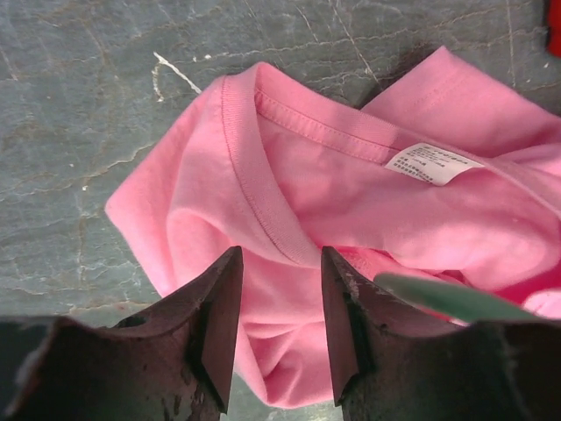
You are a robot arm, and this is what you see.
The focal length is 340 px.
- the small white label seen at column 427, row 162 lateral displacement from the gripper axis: 7cm to the right
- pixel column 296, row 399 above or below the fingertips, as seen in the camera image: below
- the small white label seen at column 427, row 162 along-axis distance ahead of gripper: 4cm
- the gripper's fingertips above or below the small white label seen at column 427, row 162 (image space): below
